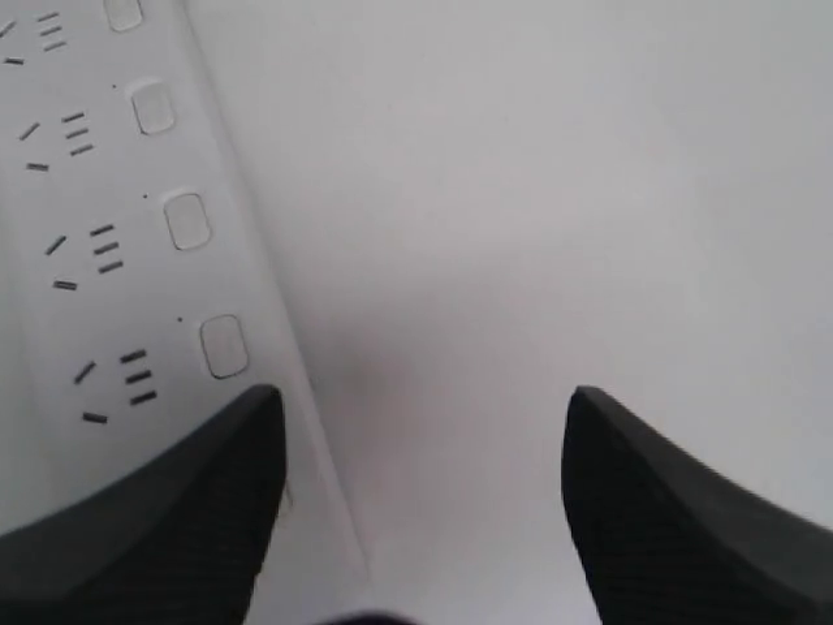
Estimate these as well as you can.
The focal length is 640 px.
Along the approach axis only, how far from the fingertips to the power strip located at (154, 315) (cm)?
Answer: About 7.4 cm, forward only.
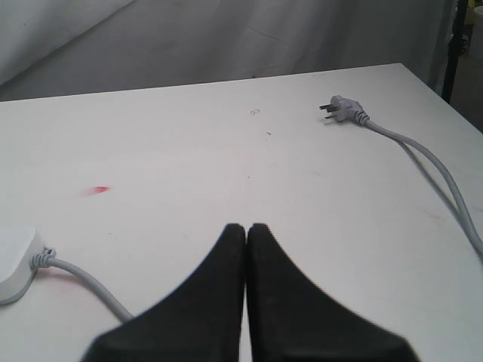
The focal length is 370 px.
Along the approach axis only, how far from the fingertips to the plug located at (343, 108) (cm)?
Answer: About 39.7 cm, forward only.
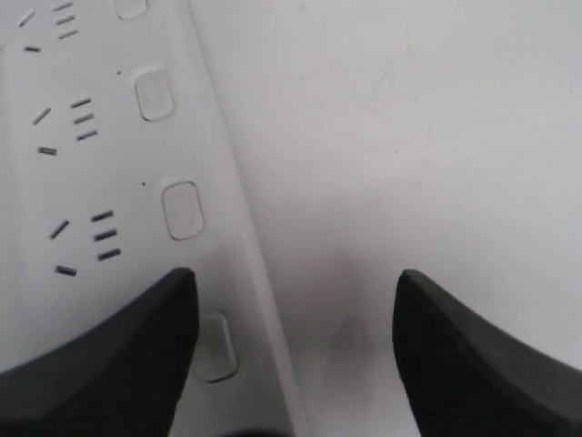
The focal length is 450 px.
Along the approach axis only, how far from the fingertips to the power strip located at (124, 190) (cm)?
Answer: About 3.6 cm, forward only.
